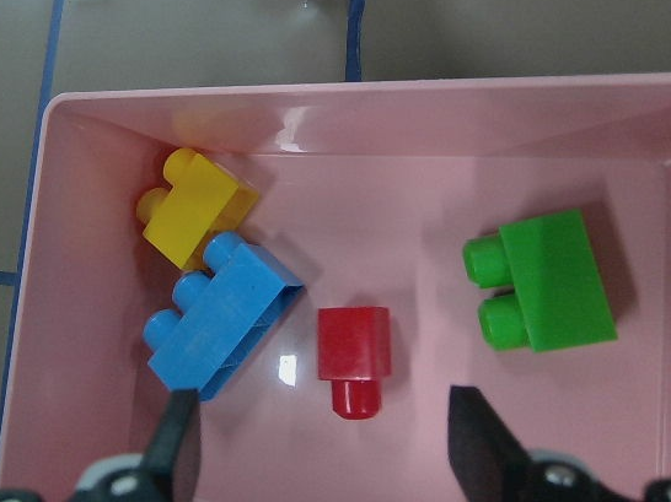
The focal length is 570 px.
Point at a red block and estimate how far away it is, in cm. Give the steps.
Pixel: (353, 333)
Endpoints: (353, 307), (356, 419)
Apparent size = √((356 - 353)² + (419 - 307)²) = 112 px
Physical size ≈ 5.8 cm
Distance = focal length × physical size / apparent size = 570 × 5.8 / 112 = 29.5 cm
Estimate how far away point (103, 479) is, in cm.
11.5
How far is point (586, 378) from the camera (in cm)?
29.1
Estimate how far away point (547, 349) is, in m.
0.270
